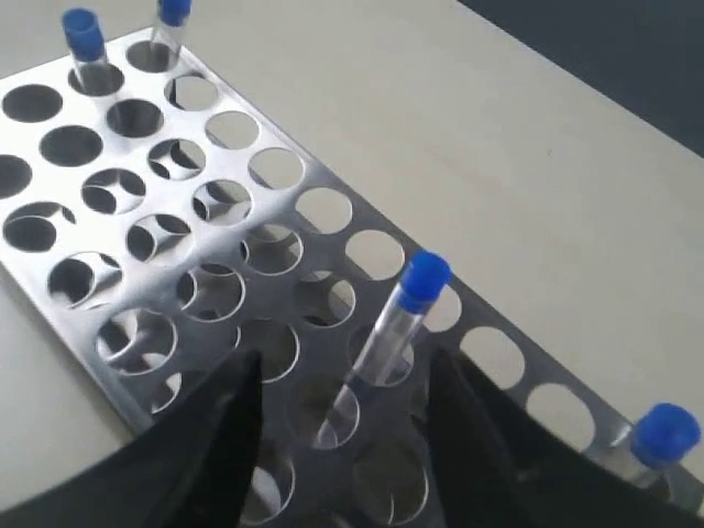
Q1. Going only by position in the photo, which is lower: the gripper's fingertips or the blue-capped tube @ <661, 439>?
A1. the blue-capped tube @ <661, 439>

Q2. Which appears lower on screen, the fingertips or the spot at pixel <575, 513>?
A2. the spot at pixel <575, 513>

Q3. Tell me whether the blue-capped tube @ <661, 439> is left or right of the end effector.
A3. right

